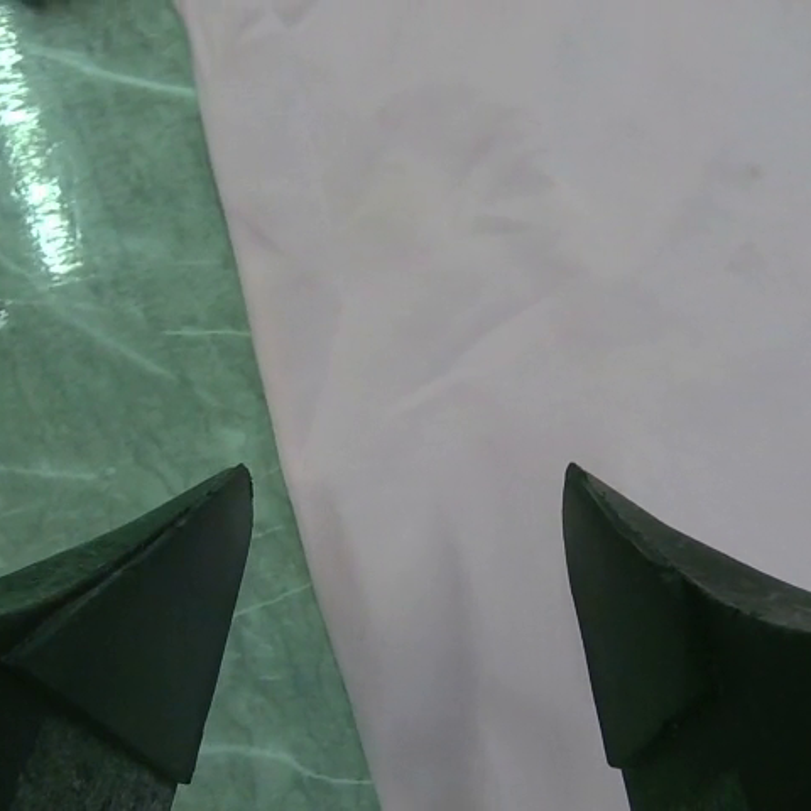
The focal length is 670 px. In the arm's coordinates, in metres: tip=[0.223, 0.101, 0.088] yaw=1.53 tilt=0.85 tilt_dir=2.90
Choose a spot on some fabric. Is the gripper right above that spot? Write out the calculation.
Fabric: pixel (622, 240)
Spot straight below the gripper: (361, 445)
Gap right in the image: about 0.097 m
Gap up in the image: about 0.074 m
Image right, in the arm's axes = (cos(yaw), sin(yaw)) = (cos(1.53), sin(1.53)) = (0.041, 0.999)
Image up, in the arm's axes = (-sin(yaw), cos(yaw)) = (-0.999, 0.041)
Move = gap right * image right + gap up * image up = 0.097 * (0.041, 0.999) + 0.074 * (-0.999, 0.041) = (-0.070, 0.100) m
Goal = tip + move = (0.223, 0.101) + (-0.070, 0.100) = (0.153, 0.201) m
Length of the move = sqrt((-0.070)^2 + 0.100^2) = 0.122 m
Lined up (within 0.02 m)? 0.122 >= 0.02, so no
